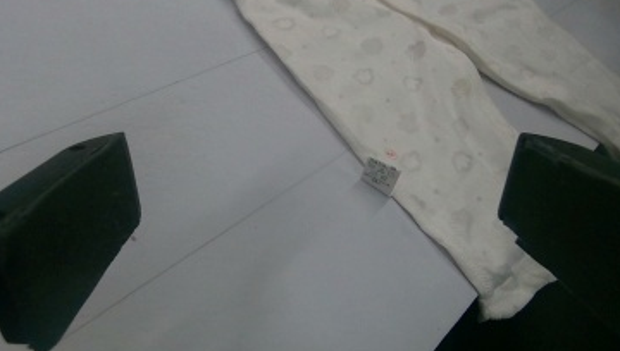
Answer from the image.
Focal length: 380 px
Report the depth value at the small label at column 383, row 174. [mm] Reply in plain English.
The distance from the camera to the small label at column 383, row 174 is 208 millimetres.

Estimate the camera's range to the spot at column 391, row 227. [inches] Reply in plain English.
The spot at column 391, row 227 lies at roughly 8.3 inches from the camera.

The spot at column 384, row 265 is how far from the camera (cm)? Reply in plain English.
In this image, the depth of the spot at column 384, row 265 is roughly 19.7 centimetres.

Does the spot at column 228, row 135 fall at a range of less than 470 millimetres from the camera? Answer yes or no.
Yes.

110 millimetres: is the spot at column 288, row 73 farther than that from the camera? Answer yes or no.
Yes.

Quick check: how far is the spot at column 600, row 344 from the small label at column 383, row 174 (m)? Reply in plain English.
The distance from the spot at column 600, row 344 to the small label at column 383, row 174 is 0.151 metres.

